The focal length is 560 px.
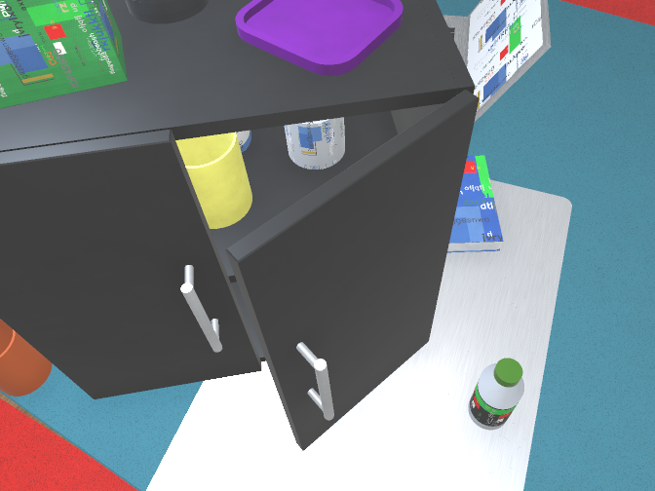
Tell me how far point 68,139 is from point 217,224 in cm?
22.8

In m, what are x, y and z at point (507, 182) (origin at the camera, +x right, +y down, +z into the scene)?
(0.309, -0.108, 0.954)

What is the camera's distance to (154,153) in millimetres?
430

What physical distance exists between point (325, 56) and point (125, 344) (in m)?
0.408

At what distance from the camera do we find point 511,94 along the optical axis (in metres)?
1.079

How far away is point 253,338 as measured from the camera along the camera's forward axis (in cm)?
79.9

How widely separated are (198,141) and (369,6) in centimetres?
24.6

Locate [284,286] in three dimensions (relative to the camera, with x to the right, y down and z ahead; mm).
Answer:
(-32, 30, 416)

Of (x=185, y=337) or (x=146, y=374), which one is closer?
(x=185, y=337)

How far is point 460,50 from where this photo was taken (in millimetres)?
1147

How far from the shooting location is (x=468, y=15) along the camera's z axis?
1.234 metres

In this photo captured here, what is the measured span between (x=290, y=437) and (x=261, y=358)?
11.6 centimetres

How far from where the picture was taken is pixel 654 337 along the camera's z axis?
30.58 inches

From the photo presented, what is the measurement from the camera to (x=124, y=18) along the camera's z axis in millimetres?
516

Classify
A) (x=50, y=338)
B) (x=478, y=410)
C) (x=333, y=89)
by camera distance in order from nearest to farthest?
(x=333, y=89), (x=50, y=338), (x=478, y=410)

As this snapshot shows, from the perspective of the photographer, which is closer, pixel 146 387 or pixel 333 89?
pixel 333 89

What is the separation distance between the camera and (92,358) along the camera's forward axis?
677mm
